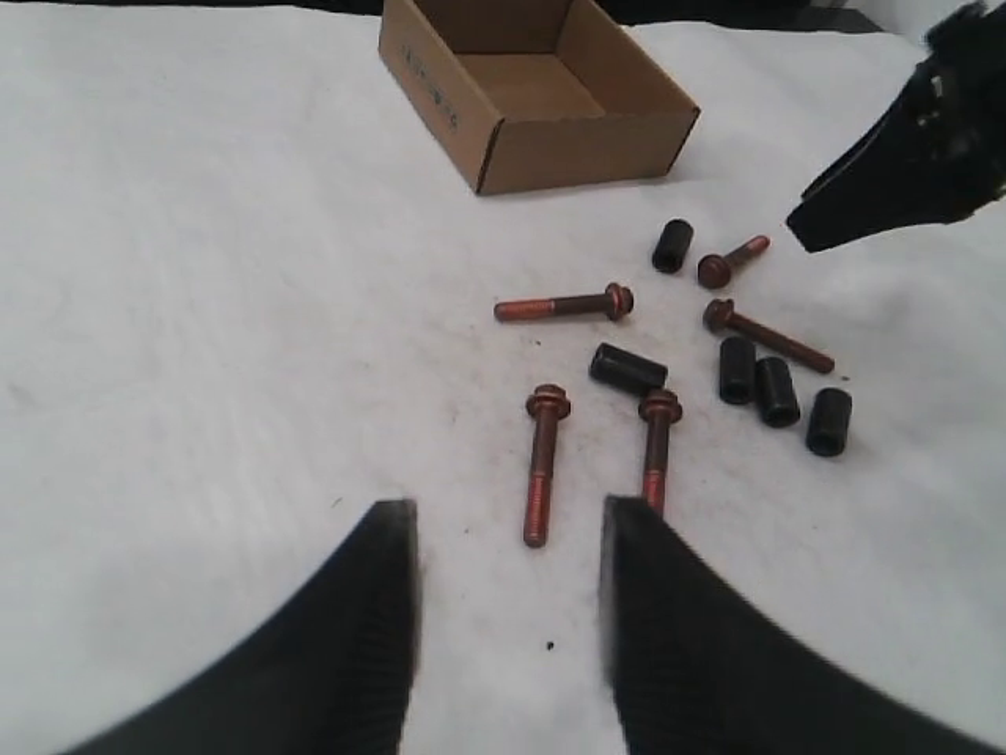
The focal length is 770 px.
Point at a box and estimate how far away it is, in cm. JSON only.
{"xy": [535, 87], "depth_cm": 52.6}
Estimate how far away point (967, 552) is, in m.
0.352
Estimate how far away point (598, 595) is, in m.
0.289
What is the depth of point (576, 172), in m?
0.455
